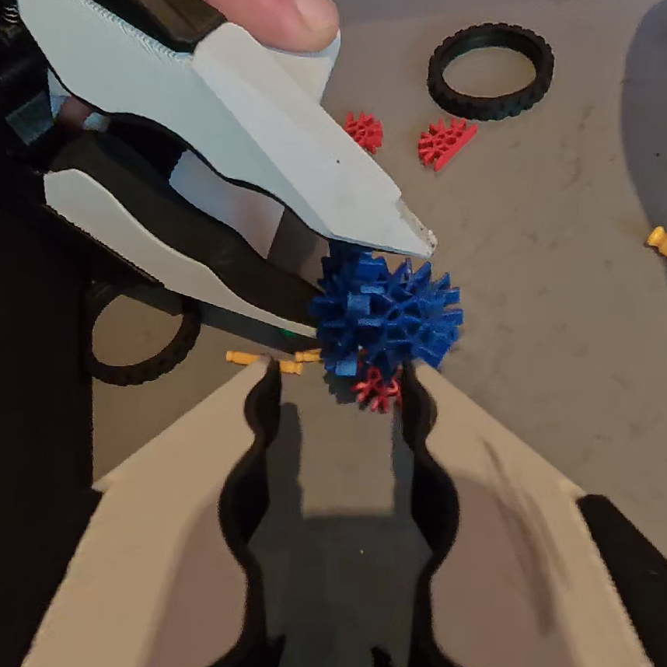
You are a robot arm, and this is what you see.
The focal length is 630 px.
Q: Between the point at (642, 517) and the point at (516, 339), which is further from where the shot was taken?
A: the point at (516, 339)
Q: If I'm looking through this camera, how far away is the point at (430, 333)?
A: about 0.166 m
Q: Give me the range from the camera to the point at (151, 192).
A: about 0.184 m
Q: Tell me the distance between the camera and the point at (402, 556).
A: about 0.162 m
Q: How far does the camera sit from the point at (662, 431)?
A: about 0.168 m
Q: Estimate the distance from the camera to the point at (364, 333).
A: about 0.160 m
